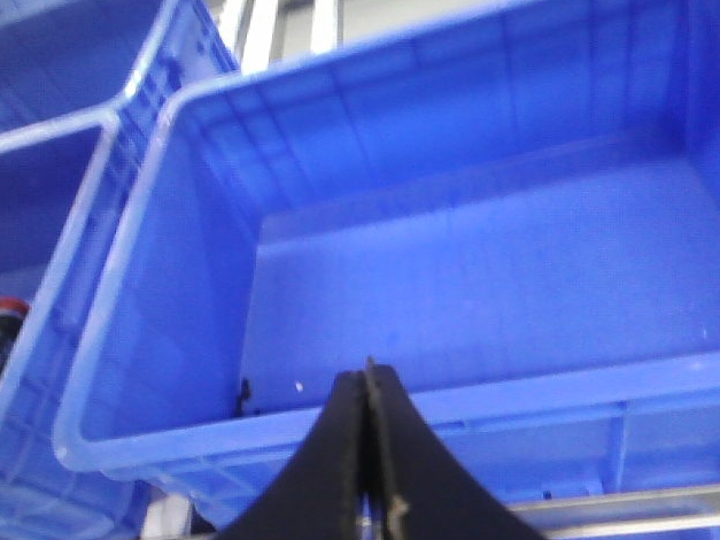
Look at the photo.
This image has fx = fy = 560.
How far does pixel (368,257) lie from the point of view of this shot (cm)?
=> 53.2cm
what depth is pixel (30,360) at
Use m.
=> 0.353m
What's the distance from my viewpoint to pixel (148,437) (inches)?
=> 11.2in
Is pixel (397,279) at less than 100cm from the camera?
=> yes
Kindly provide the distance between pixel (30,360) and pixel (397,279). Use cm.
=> 28.9cm
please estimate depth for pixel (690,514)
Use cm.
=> 34.4cm
